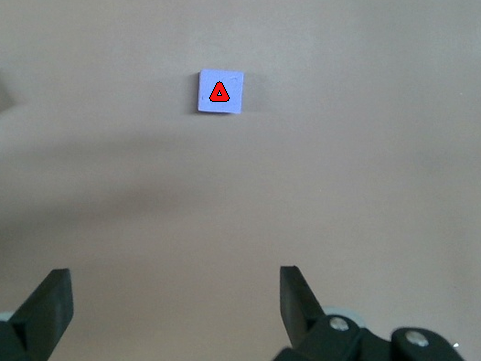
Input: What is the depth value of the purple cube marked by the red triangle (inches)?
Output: The camera is 19.9 in from the purple cube marked by the red triangle.
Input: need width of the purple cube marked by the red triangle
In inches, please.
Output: Somewhere near 2.5 in.
